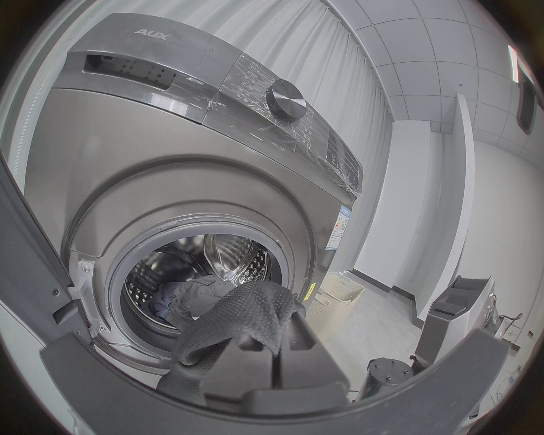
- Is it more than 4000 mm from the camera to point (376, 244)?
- No.
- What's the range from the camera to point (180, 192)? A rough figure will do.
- From where the picture was taken, point (180, 192) is about 145 mm away.
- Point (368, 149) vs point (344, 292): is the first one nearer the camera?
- No.
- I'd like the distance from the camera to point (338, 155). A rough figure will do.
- Point (338, 155) lies at roughly 257 mm from the camera.
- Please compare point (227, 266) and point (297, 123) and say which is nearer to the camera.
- Between point (297, 123) and point (227, 266), the nearer to the camera turns out to be point (297, 123).
